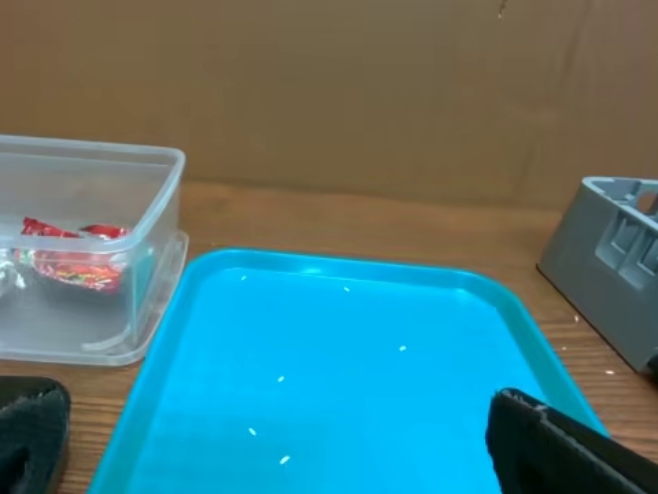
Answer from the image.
* **the grey dish rack located at column 623, row 265 side relative to gripper (left/right):** right
* **TCP to the grey dish rack located at column 623, row 265 along tool axis:** 266 millimetres
